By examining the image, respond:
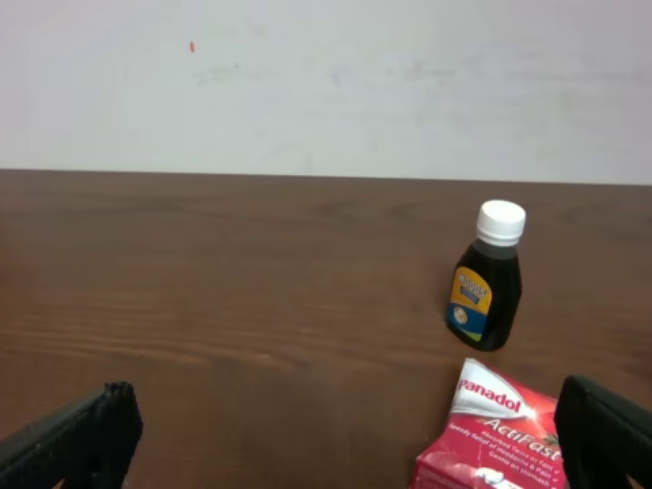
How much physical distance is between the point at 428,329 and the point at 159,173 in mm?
456

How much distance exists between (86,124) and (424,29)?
1.501ft

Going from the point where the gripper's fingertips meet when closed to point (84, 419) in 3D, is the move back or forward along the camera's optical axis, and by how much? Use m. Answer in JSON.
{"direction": "back", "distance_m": 0.017}

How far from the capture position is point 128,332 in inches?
13.98

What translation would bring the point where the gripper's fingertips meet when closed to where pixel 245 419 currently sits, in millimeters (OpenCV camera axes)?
(-54, 79, 190)

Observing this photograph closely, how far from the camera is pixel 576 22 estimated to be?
49.2 centimetres

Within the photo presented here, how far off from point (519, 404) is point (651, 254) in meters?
0.310

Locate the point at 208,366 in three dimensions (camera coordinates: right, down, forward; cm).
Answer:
(-8.5, 8.8, 32.3)

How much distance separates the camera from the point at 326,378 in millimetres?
312

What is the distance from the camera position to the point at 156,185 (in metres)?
0.596

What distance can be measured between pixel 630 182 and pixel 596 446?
638 mm

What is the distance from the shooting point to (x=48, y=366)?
0.325 metres

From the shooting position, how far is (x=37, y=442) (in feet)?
0.224

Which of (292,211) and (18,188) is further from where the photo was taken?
(18,188)

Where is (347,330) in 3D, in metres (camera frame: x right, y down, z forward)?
(0.017, 0.069, 0.353)

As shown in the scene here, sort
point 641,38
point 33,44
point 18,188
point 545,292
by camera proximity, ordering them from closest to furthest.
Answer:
point 545,292
point 641,38
point 33,44
point 18,188

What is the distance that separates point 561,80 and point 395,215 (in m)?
0.262

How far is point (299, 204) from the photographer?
1.791ft

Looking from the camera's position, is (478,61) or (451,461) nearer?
(451,461)

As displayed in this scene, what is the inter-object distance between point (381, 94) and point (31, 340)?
448mm

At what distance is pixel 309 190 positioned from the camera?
58.1cm

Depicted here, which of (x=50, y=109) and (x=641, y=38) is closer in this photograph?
(x=641, y=38)

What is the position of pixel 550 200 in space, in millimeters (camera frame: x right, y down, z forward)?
(287, -56, 554)

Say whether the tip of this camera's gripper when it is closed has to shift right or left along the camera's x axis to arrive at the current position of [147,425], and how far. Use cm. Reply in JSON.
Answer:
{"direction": "left", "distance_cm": 11.5}

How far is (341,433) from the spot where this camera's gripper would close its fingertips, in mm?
198

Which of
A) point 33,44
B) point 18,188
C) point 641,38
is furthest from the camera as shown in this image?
point 18,188

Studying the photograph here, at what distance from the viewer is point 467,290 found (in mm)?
317
